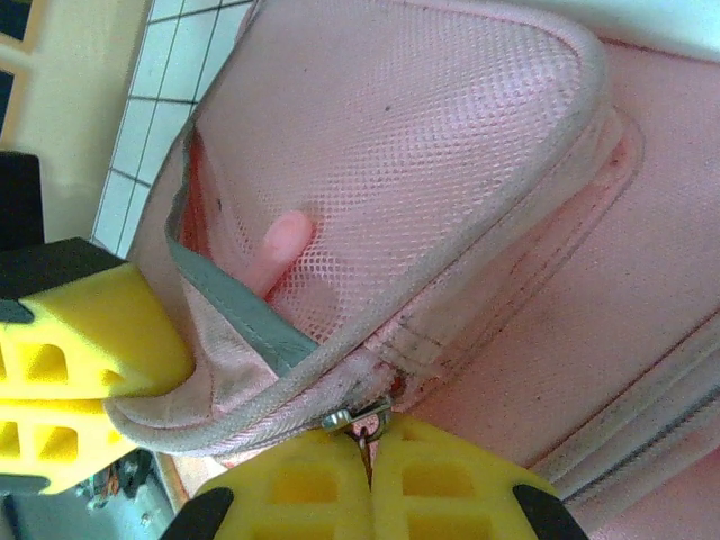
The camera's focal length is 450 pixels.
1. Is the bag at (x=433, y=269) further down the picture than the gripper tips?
no
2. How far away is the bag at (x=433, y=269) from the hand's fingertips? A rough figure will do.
39 millimetres
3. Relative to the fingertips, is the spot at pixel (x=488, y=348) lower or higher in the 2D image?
higher
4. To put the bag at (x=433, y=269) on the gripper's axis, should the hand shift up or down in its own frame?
up
